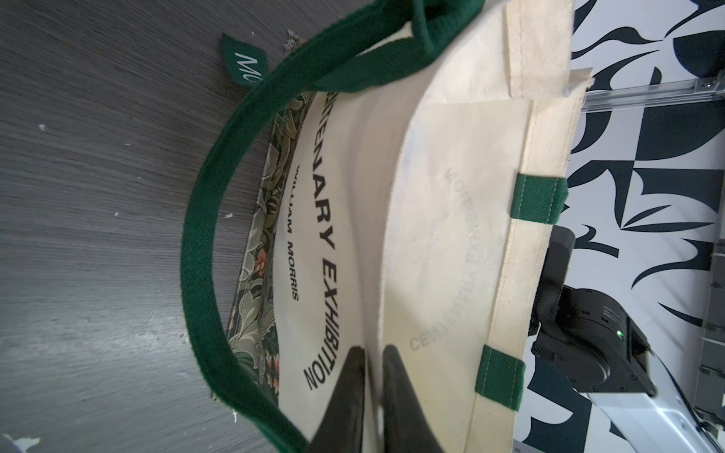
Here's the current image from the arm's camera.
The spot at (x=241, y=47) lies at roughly 21.6 centimeters from the camera.
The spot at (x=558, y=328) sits 25.1 centimeters from the camera.
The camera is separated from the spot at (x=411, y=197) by 27.0 centimeters.
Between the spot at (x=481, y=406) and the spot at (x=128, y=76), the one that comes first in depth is the spot at (x=128, y=76).
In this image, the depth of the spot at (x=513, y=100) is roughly 19.4 centimeters.
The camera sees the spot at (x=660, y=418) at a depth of 22.0 centimeters.
